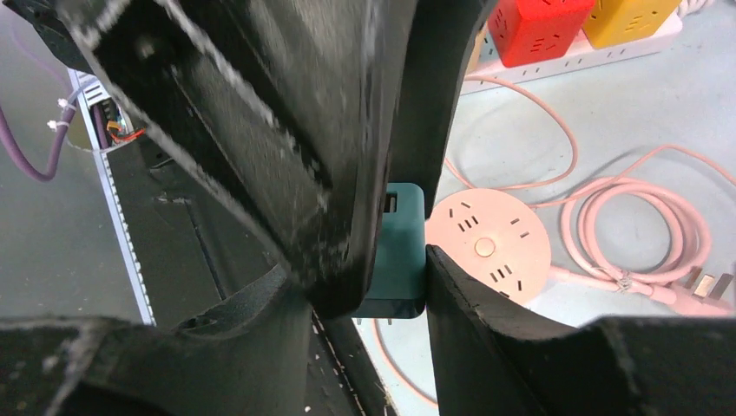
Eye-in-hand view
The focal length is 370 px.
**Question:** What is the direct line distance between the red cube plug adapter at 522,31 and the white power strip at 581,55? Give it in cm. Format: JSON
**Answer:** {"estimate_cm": 8.6}

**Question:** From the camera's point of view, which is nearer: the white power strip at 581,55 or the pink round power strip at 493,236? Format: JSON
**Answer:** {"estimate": "pink round power strip"}

